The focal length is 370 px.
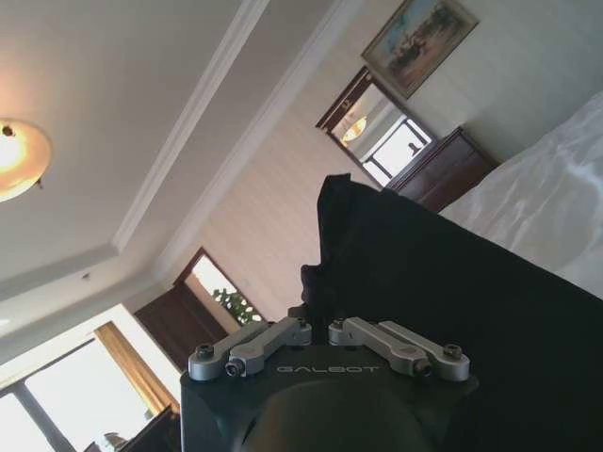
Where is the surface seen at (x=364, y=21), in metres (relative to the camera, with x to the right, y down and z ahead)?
(0.615, -1.899, 3.350)

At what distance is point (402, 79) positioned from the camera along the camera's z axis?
3333 millimetres

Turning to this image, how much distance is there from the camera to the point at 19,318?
3739mm

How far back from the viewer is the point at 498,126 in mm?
3111

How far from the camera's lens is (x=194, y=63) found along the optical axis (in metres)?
2.837

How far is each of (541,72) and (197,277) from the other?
14.914ft

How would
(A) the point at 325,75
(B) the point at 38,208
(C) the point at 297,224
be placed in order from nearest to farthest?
(B) the point at 38,208, (A) the point at 325,75, (C) the point at 297,224

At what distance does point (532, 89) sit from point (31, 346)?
5.413m

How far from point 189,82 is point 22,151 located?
1.491 m

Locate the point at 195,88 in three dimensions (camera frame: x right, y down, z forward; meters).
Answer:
(-0.849, -1.173, 3.082)

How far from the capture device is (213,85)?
3.061 m

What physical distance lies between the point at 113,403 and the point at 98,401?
0.187 metres

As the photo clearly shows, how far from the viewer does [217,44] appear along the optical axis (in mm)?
2860

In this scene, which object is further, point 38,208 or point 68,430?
point 68,430

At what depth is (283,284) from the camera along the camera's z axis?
4556mm

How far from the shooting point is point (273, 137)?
4074mm

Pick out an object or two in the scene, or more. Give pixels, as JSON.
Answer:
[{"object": "black T-shirt", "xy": [424, 273]}]

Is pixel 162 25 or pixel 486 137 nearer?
pixel 162 25
